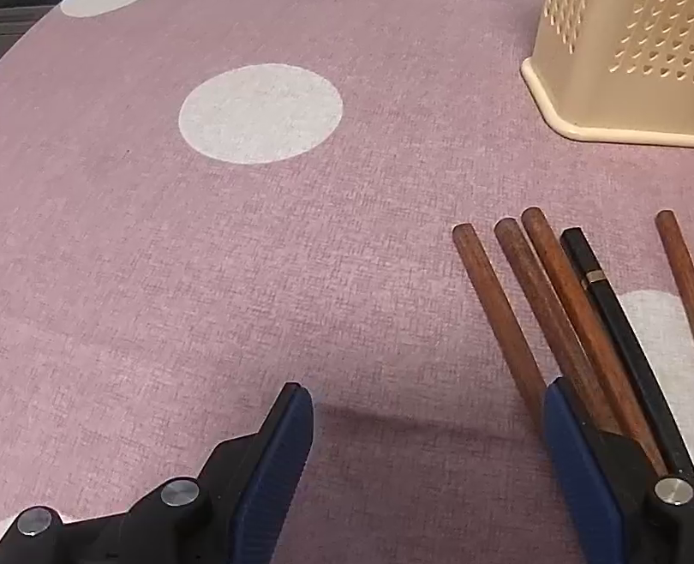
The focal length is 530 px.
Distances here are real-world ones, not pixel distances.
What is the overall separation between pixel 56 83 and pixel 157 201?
0.12 metres

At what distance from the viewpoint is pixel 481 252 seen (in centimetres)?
16.6

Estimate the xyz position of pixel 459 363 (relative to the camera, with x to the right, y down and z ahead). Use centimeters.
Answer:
(3.2, 2.3, 14.6)

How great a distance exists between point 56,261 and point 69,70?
133 millimetres

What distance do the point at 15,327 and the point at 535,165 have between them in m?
0.20

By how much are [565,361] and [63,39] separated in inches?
12.26

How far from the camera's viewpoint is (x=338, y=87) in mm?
221

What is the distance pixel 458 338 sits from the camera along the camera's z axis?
15.1 centimetres

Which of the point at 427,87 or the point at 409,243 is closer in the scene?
the point at 409,243

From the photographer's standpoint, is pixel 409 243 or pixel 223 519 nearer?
pixel 223 519

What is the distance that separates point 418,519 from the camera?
4.78 inches

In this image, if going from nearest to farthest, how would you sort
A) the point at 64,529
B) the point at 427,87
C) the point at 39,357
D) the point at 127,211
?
the point at 64,529, the point at 39,357, the point at 127,211, the point at 427,87

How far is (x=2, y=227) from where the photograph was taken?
0.18m

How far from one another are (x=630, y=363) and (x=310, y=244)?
0.11 m

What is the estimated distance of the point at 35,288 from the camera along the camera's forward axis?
160 millimetres

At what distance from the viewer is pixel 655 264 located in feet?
0.55

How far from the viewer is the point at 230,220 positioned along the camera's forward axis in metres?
0.18

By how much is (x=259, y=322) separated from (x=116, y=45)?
19.9 centimetres

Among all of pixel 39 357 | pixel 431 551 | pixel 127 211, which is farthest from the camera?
pixel 127 211

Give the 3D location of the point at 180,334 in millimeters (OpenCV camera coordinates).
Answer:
(-50, 16, 151)

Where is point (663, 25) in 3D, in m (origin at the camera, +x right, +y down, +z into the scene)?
(0.117, -0.098, 0.155)

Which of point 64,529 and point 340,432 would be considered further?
point 340,432

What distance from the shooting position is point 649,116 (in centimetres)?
19.4
